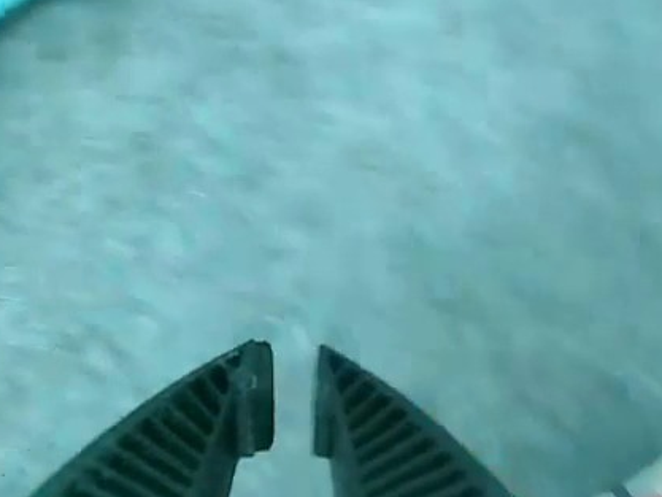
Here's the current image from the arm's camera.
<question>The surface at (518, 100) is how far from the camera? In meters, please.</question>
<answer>0.237</answer>
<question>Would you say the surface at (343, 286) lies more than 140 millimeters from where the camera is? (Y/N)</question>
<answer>Y</answer>
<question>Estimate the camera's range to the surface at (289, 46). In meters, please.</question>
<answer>0.220</answer>
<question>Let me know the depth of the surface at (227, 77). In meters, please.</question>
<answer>0.217</answer>
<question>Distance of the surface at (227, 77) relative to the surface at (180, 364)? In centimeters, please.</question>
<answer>9.0</answer>
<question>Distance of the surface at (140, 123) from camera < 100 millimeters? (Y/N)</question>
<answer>N</answer>
